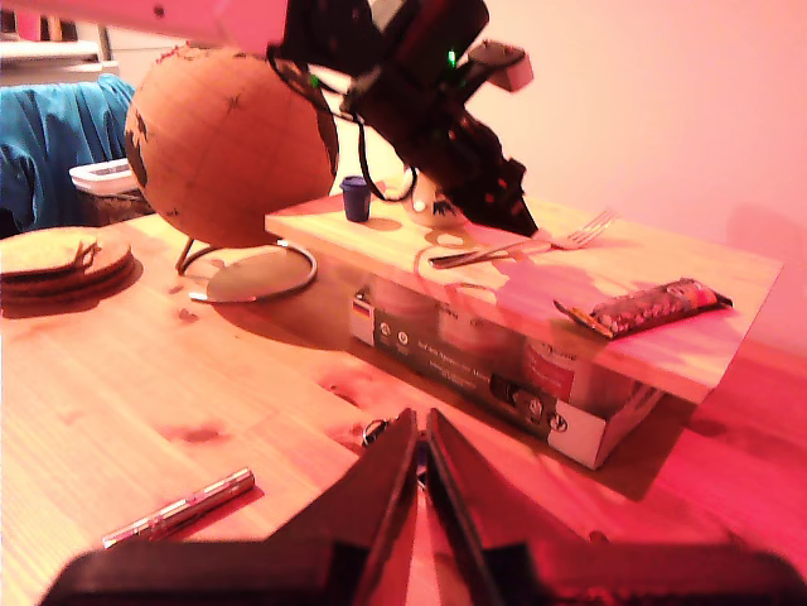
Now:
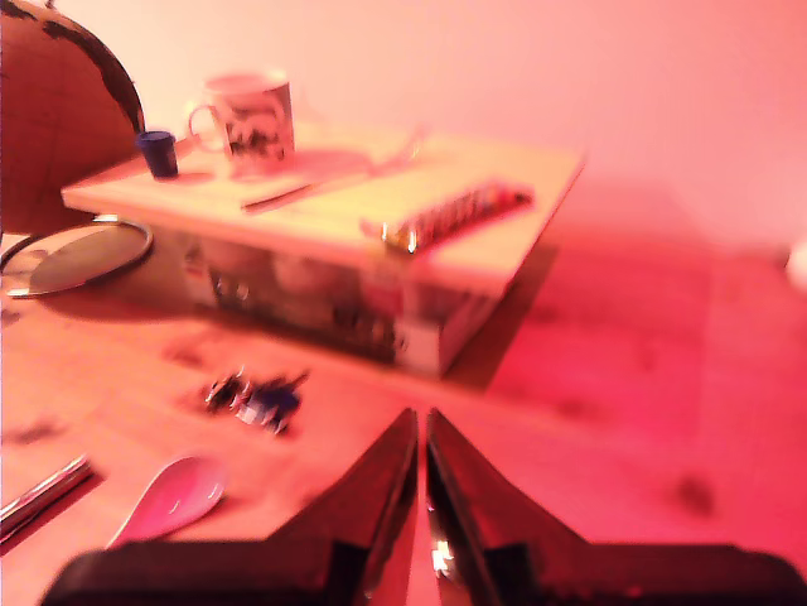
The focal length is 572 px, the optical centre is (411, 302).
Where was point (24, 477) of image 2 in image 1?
[192, 476]
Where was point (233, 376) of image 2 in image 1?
[386, 419]
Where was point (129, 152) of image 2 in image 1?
[325, 190]
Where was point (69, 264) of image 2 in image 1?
[243, 278]
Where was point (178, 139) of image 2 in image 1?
hidden
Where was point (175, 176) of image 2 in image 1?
[366, 219]
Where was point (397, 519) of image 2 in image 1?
on the gripper
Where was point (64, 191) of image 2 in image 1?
[268, 216]
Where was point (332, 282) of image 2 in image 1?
[497, 347]
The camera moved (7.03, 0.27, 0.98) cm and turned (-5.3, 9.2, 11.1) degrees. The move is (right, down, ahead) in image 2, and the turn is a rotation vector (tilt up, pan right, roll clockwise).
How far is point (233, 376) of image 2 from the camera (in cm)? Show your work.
Same point in image 1: (386, 419)
Lens distortion: small
Without the rotation = (386, 419) rotated by (5.3, -9.2, -11.1) degrees = (312, 378)
Disparity in x = 312 − 233 = 79 px
Pixels from centre = 312 − 411 = -99 px
Depth = (focal length × move right − pixels from centre × move ahead) / disparity = (572 × 7.03 − (-99) × 0.98) / 79 = (4021.16 − (-97.02)) / 79 = 4118.18 / 79 = 52.1 cm
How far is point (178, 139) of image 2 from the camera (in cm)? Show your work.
Same point in image 1: hidden, so can't triangulate
Estimated depth ≈ 69.2 cm
